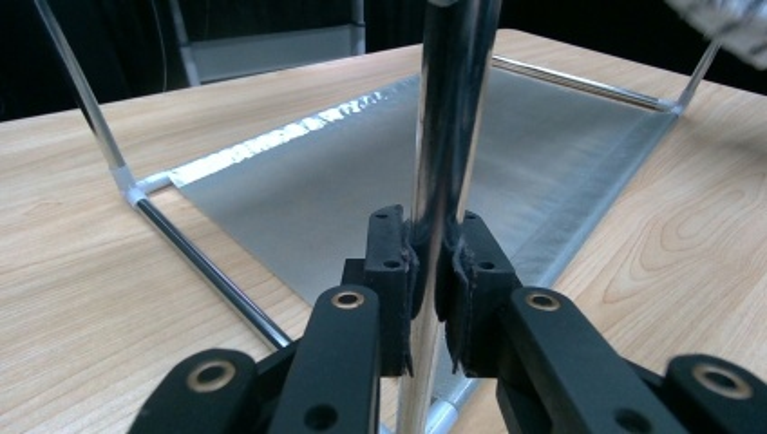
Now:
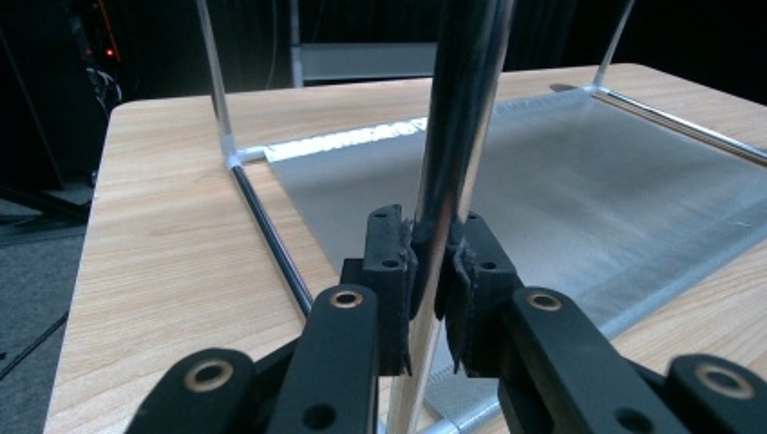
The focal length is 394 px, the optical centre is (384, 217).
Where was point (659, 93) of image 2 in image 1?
[538, 49]
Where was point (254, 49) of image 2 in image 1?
[140, 55]
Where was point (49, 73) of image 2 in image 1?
out of view
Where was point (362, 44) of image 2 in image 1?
[259, 35]
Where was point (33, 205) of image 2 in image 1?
out of view
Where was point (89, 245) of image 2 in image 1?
out of view
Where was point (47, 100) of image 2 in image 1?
out of view
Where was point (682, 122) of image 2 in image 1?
[558, 74]
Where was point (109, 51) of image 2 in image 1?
out of view
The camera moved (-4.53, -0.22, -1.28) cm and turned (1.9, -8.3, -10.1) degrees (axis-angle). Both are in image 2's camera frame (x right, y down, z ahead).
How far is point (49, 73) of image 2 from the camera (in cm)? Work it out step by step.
Match in image 1: out of view, so can't triangulate
Estimated depth ≈ 103.4 cm
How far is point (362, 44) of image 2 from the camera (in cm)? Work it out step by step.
Match in image 1: (259, 35)
Lens distortion: small
Without the rotation = (259, 35) rotated by (-1.9, 8.3, 10.1) degrees = (351, 42)
Shift in x = 351 - 362 = -11 px
Pixels from centre = 351 - 384 = -33 px
Depth = (focal length × move right - pixels from centre × move ahead) / shift = (394 × (-4.53) - (-33) × (-1.28)) / (-11) = (-1784.82 - 42.24) / (-11) = -1827.06 / (-11) = 166.1 cm
